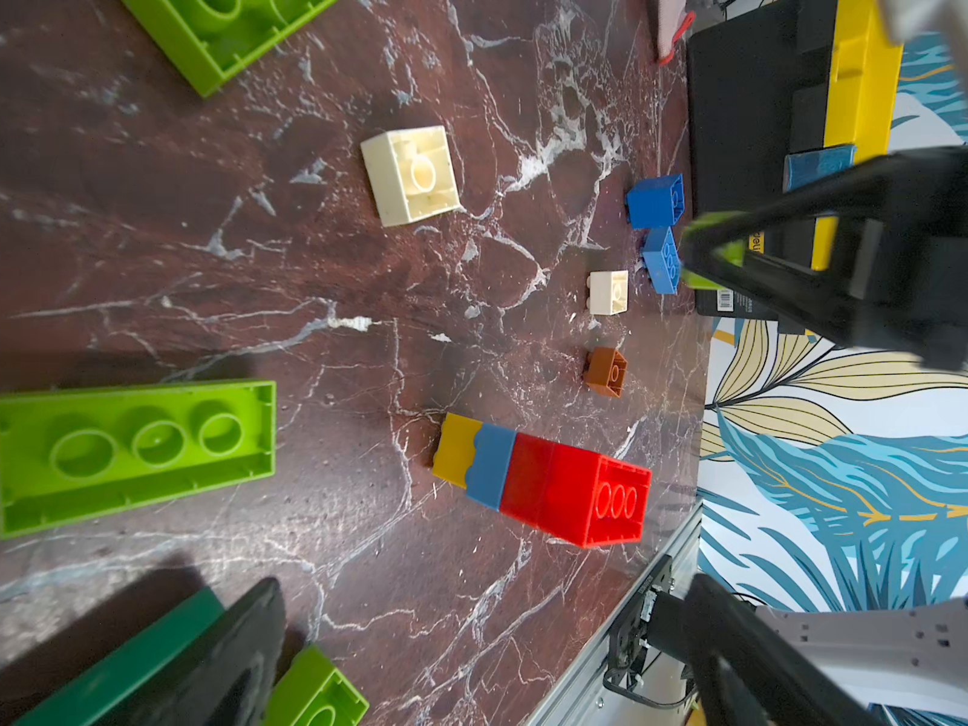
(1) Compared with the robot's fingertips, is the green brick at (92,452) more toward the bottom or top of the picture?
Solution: top
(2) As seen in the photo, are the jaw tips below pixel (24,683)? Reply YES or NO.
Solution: NO
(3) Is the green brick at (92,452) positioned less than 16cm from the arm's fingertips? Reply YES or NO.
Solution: YES
